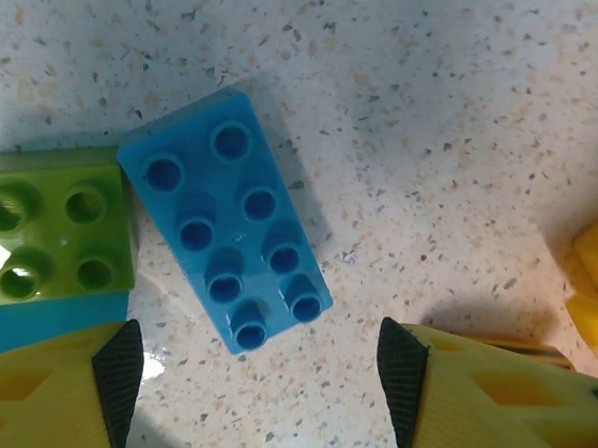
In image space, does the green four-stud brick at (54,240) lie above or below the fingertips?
Above
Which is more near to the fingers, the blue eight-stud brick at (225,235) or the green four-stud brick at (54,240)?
The blue eight-stud brick
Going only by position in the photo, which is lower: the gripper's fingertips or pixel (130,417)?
Pixel (130,417)
